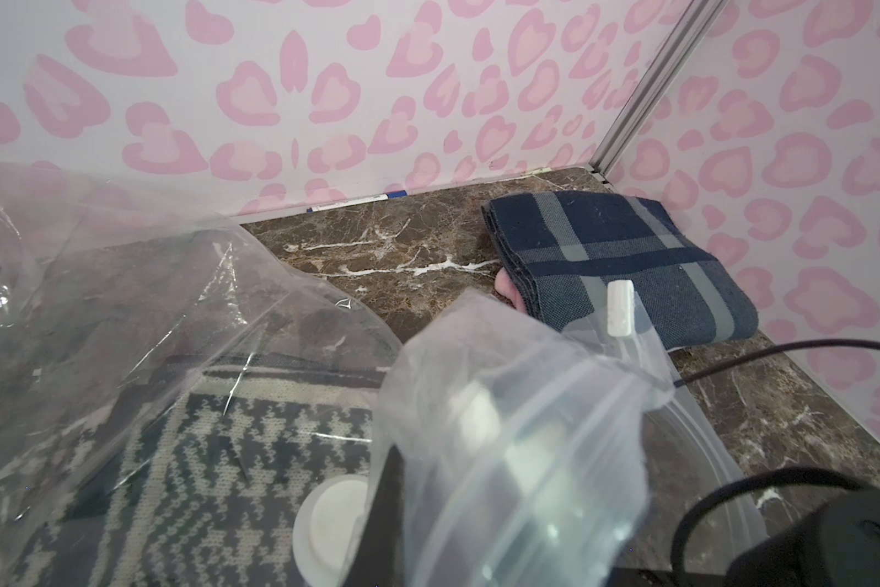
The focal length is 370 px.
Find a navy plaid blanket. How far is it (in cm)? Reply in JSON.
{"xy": [572, 240], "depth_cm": 43.1}
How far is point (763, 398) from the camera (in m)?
0.433
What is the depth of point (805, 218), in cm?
52.1
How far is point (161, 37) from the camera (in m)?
0.306
